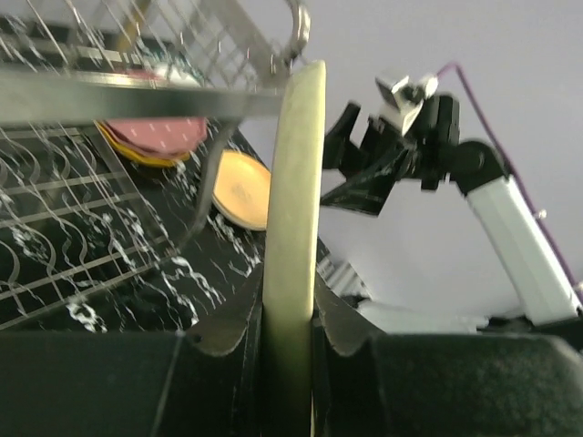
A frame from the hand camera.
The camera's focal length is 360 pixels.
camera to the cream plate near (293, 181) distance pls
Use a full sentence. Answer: The cream plate near (293, 181) has a depth from the camera of 9.8 cm.
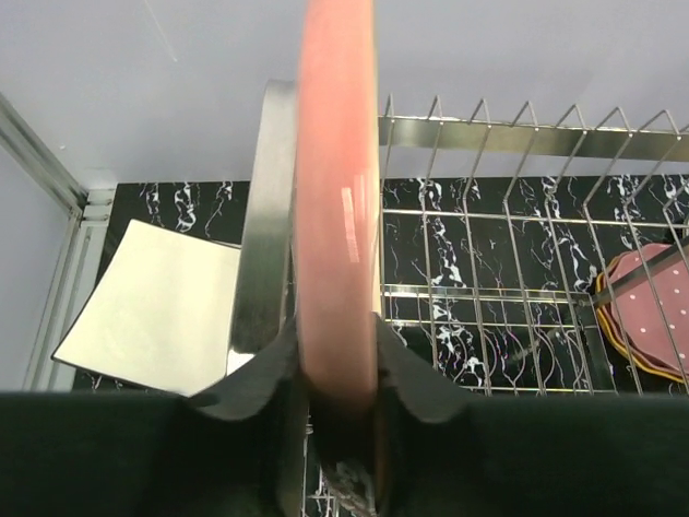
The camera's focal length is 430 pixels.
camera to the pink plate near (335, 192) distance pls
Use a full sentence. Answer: The pink plate near (335, 192) has a depth from the camera of 8.6 cm.
